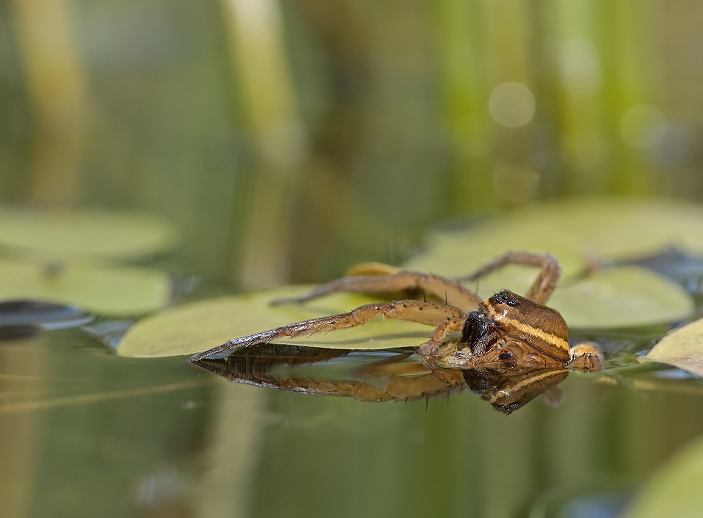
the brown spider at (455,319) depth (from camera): 11.3 cm.
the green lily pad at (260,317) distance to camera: 11.5 cm.
